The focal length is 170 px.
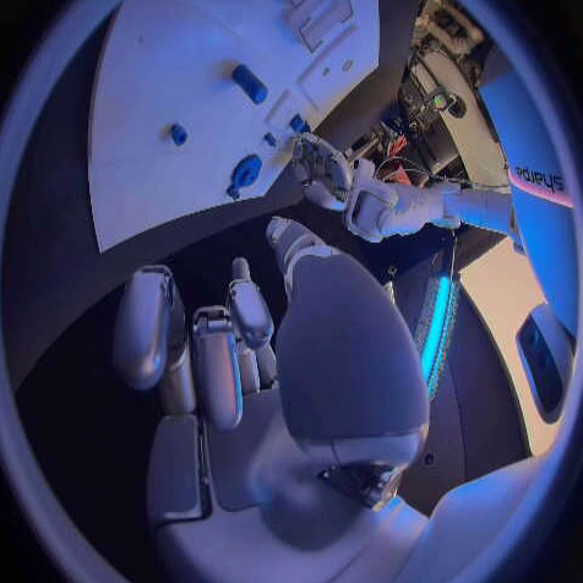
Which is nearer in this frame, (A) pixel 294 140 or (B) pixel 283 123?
(B) pixel 283 123

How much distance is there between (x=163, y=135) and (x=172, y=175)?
2.16 inches

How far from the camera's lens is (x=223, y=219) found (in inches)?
14.65

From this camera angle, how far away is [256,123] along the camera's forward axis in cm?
18.6

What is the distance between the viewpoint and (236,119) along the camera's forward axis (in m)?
0.157

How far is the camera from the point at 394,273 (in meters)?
2.646

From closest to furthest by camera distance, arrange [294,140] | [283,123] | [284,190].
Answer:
[283,123]
[294,140]
[284,190]

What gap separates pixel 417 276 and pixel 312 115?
3181 mm

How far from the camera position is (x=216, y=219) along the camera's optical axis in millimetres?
342

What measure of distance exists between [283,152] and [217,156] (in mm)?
178

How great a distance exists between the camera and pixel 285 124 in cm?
22.4

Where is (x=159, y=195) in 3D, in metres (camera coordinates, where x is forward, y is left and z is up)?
(0.154, 0.166, 0.098)

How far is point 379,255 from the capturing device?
112.41 inches

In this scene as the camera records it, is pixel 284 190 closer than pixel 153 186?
No

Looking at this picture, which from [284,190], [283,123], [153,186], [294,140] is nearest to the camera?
[153,186]

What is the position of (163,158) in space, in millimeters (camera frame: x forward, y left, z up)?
(121, 136, 114)

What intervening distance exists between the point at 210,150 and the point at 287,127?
0.484 feet

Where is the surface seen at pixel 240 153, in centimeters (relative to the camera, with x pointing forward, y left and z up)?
(22.0, 8.0, 17.6)

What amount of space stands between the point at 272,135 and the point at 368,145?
1.628 m

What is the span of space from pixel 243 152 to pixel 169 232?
0.538 feet

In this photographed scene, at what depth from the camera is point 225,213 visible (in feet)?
1.172

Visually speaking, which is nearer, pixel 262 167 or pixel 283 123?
pixel 283 123

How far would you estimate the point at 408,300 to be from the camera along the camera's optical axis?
2416 mm
